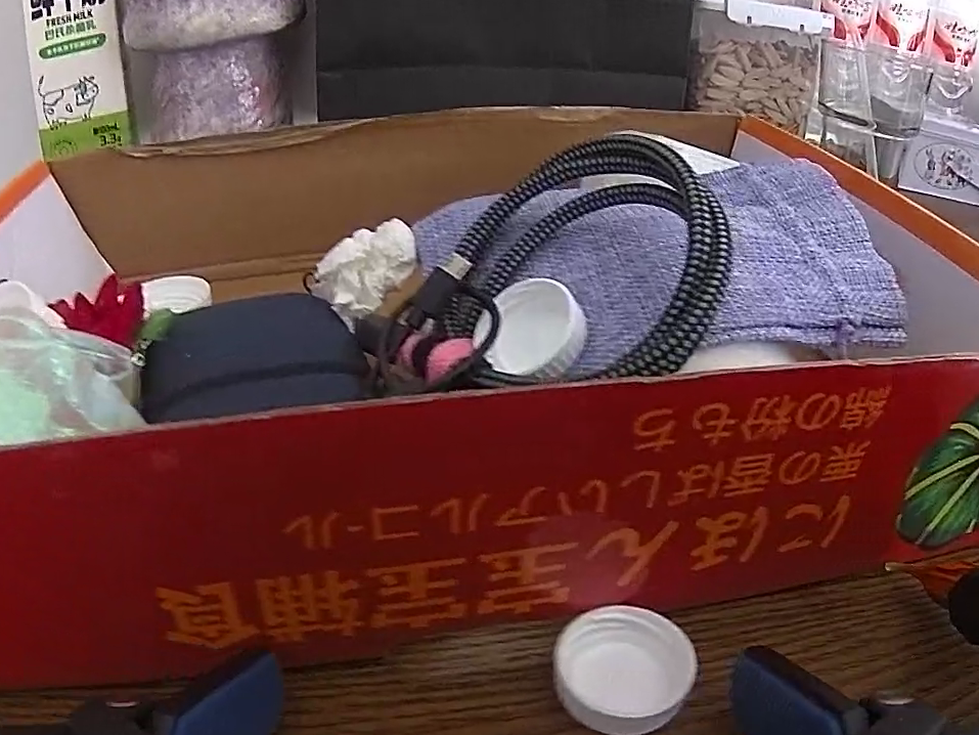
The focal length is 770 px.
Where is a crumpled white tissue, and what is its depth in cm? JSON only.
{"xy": [367, 264], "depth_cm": 24.1}
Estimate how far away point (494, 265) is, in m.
0.221
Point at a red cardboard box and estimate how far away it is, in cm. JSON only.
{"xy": [331, 541], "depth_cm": 13.6}
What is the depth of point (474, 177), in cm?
32.0
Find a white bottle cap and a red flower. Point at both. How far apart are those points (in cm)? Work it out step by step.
White bottle cap: pixel (625, 671), depth ≈ 15.5 cm
Red flower: pixel (101, 310), depth ≈ 20.1 cm
Gap across the image ≈ 17.0 cm
Depth gap = 20.1 - 15.5 = 4.6 cm
Distance = √(gap across the image² + depth gap²) = √(17.0² + 4.6²) = 17.6 cm
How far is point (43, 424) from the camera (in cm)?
12.7
